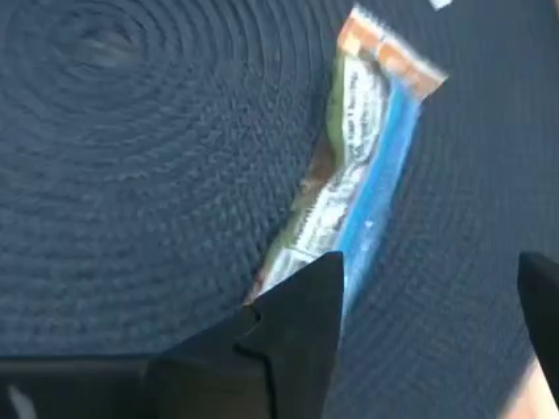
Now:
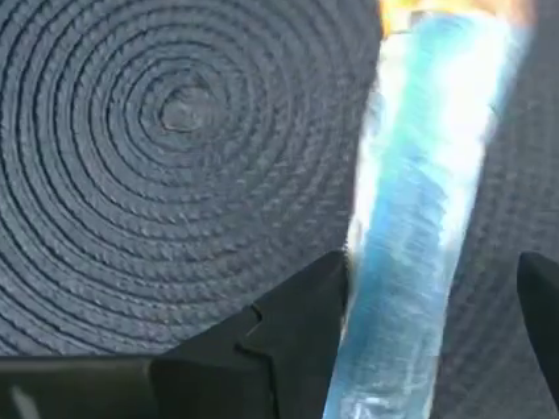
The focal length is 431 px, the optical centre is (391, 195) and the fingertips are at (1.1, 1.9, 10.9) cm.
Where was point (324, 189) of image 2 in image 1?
[222, 142]
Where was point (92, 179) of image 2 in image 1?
out of view
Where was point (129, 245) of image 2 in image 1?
[13, 160]
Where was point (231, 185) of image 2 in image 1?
[133, 122]
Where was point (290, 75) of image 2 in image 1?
[208, 44]
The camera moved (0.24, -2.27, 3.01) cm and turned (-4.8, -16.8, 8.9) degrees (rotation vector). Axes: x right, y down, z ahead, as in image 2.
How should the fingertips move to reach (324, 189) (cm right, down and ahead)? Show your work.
Match in image 1: (222, 142)
Lens distortion: small
Without the rotation = (222, 142) rotated by (4.8, 16.8, -8.9) degrees = (346, 126)
Shift in y = 126 - 189 = -63 px
Pixels from centre = 126 - 195 = -69 px
Depth = (focal length * move down - pixels from centre * move ahead) / shift = (431 * (-2.27) - (-69) * 3.01) / (-63) = (-978.37 - (-207.69)) / (-63) = -770.68 / (-63) = 12.2 cm
Right of the camera = (x - centre x) * depth / focal length = (324 - 391) * 12.2 / 431 = -1.9 cm
Down from the camera = (y - centre y) * depth / focal length = (189 - 195) * 12.2 / 431 = -0.2 cm
From the fingertips = (right, down, depth) - fingertips = (-1.9, -0.2, 12.2) - (1.1, 1.9, 10.9) = (-3.0, -2.1, 1.3) cm
Between the fingers? no
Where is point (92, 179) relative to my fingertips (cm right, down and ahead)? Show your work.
Match in image 1: out of view, so can't triangulate
Depth by eye ≈ 12.3 cm
Right of the camera = (x - centre x) * depth / focal length = (92 - 391) * 12.3 / 431 = -8.5 cm
Down from the camera = (y - centre y) * depth / focal length = (179 - 195) * 12.3 / 431 = -0.5 cm
From the fingertips = (right, down, depth) - fingertips = (-8.5, -0.5, 12.3) - (1.1, 1.9, 10.9) = (-9.6, -2.4, 1.4) cm
Between the fingers? no
